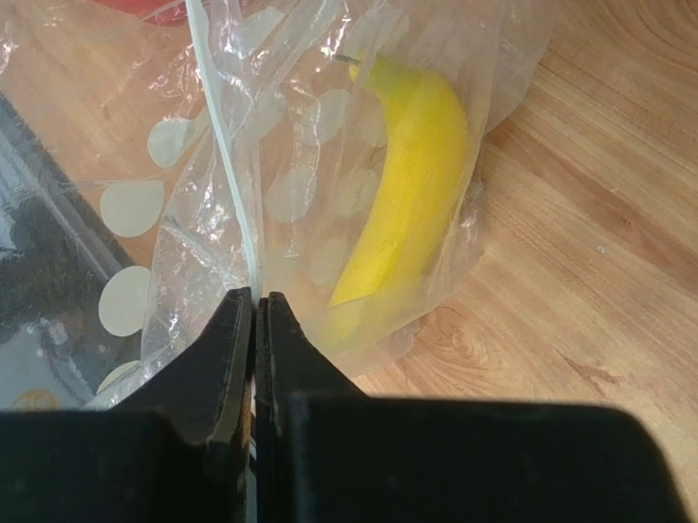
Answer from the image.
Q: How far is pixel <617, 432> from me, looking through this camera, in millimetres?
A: Around 36 mm.
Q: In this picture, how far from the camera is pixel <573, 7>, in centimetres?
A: Around 27.0 cm.
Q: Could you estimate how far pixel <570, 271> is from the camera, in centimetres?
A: Around 29.5 cm.
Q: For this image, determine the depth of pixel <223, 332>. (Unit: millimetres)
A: Around 112 mm.
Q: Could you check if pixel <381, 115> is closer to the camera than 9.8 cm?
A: No.
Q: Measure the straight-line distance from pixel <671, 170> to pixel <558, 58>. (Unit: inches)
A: Around 2.6 in.
